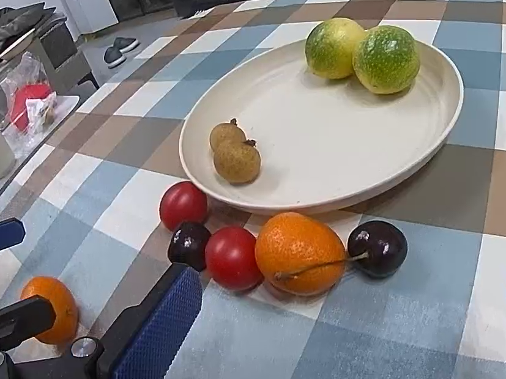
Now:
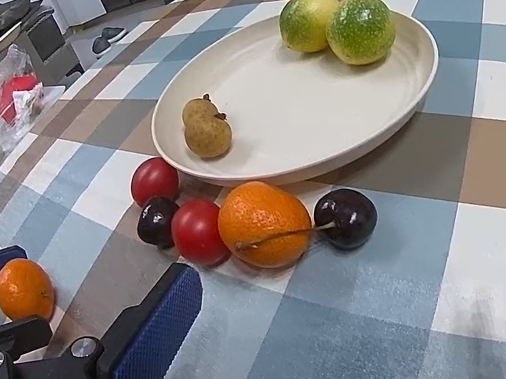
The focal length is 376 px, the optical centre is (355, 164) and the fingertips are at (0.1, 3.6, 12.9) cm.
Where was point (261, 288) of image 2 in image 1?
[294, 313]
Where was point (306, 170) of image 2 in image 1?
[339, 201]
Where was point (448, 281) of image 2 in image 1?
[473, 309]
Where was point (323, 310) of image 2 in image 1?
[355, 336]
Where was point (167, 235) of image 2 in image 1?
[199, 260]
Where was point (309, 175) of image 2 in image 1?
[341, 205]
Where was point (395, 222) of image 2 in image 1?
[423, 252]
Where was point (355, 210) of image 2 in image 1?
[388, 241]
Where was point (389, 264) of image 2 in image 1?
[418, 293]
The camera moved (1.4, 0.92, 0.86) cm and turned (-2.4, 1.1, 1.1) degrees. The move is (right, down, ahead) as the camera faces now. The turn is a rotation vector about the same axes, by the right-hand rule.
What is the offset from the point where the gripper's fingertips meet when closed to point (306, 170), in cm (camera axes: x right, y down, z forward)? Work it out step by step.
In image 1: (339, 201)
Lens distortion: small
Without the rotation = (339, 201) rotated by (2.4, -1.1, -1.1) degrees = (332, 186)
Disparity in x = 332 - 306 = 26 px
Pixels from centre = 332 - 355 = -23 px
Depth = (focal length × move right - pixels from centre × move ahead) / disparity = (376 × 1.4 - (-23) × 0.86) / 26 = (526.4 - (-19.78)) / 26 = 546.18 / 26 = 21.0 cm
Right of the camera = (x - centre x) × depth / focal length = (306 - 355) × 21.0 / 376 = -2.7 cm
Down from the camera = (y - centre y) × depth / focal length = (170 - 164) × 21.0 / 376 = 0.3 cm
Offset = (right, down, depth) - fingertips = (-2.7, 0.3, 21.0) - (0.1, 3.6, 12.9) = (-2.8, -3.3, 8.1) cm
Between the fingers? no
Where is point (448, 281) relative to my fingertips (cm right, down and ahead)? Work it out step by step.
In image 1: (473, 309)
Lens distortion: too large to triangulate
Estimated depth ≈ 17.3 cm
Right of the camera ≈ 4.5 cm
Down from the camera ≈ 5.7 cm
Offset = (right, down, depth) - fingertips = (4.5, 5.7, 17.3) - (0.1, 3.6, 12.9) = (4.4, 2.1, 4.4) cm
Between the fingers? no
